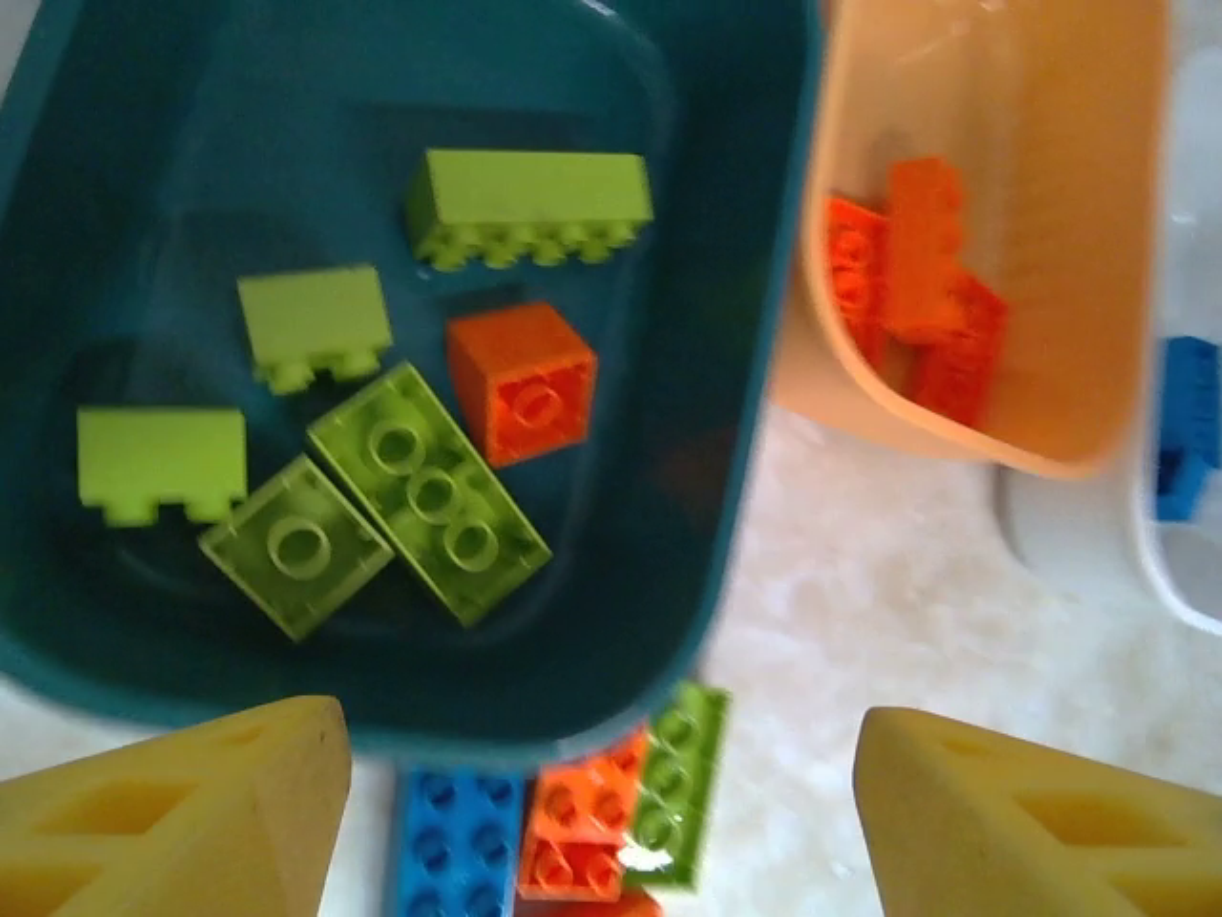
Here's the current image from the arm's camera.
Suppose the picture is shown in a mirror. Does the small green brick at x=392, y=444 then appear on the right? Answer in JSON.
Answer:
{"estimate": "yes"}
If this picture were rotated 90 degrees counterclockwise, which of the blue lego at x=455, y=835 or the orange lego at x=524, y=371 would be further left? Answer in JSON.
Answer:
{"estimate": "the orange lego"}
